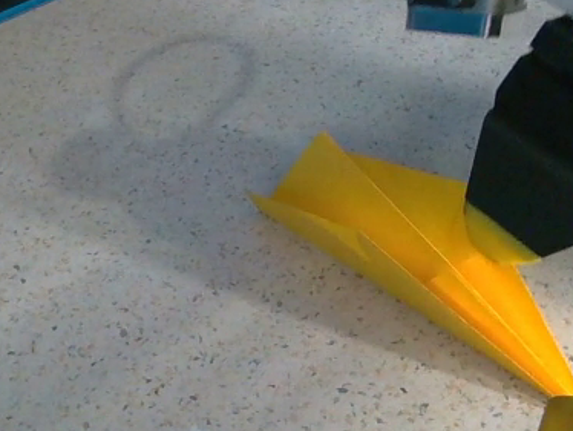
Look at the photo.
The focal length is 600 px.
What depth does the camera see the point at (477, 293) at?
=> 31.6 cm
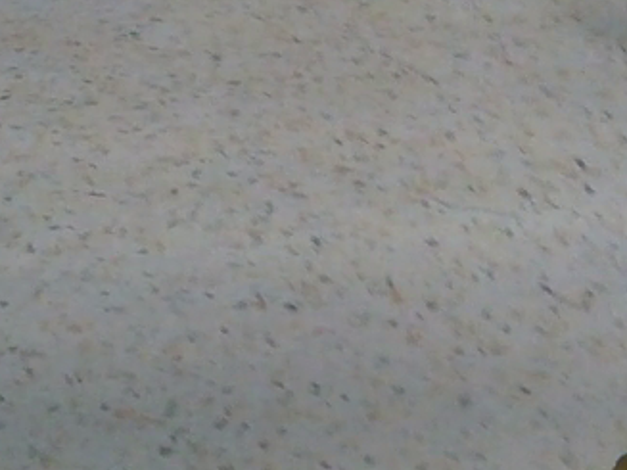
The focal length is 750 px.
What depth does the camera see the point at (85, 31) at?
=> 29.7 cm
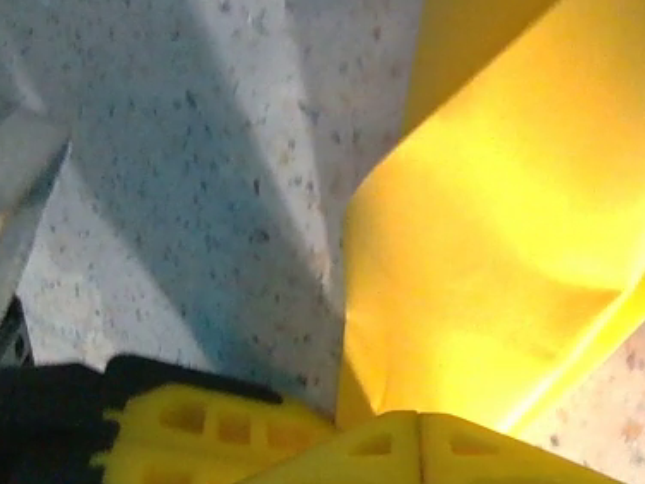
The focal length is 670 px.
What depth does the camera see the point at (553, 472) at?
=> 7.1 cm
